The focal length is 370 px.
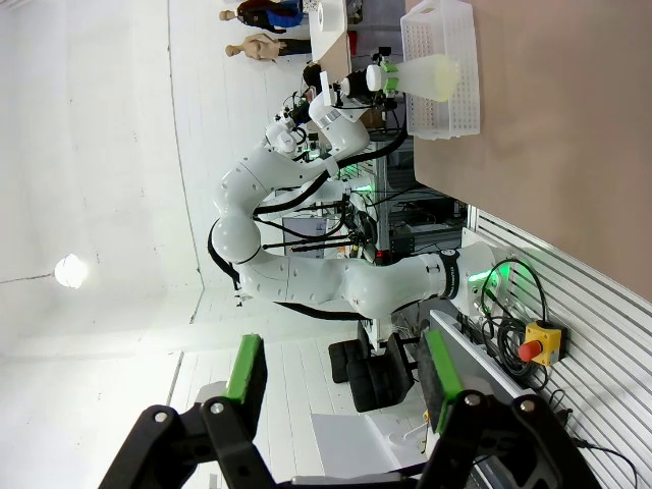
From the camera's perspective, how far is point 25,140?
3.796 meters

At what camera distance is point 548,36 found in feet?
1.336

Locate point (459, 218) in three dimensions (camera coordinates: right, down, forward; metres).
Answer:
(0.839, -0.191, 2.232)

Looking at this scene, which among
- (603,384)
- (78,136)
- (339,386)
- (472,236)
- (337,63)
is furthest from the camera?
(78,136)

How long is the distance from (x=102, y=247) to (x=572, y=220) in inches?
213.08

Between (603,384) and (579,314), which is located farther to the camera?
(579,314)

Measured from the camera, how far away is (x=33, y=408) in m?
2.570

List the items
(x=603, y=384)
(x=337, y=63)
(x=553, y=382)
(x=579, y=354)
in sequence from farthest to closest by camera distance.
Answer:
1. (x=337, y=63)
2. (x=553, y=382)
3. (x=579, y=354)
4. (x=603, y=384)

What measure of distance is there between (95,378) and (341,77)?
362.7cm

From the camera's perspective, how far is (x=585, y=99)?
376 mm

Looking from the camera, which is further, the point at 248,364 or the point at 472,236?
the point at 472,236

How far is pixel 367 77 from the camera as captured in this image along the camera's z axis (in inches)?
26.35

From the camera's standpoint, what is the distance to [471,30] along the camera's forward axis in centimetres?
58.0

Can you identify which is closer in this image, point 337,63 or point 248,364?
point 248,364

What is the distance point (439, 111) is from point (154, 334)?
163.30 inches

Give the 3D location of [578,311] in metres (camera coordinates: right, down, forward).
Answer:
(0.488, 0.122, 0.596)

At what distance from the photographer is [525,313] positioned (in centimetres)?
77.4

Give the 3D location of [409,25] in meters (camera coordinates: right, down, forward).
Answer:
(0.188, -0.514, 0.731)

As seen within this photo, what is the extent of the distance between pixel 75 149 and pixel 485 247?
16.938 ft

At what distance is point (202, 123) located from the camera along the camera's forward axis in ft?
14.515

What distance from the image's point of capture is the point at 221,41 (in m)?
4.143

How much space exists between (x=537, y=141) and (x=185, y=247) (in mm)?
4915

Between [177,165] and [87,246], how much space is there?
1.795 meters
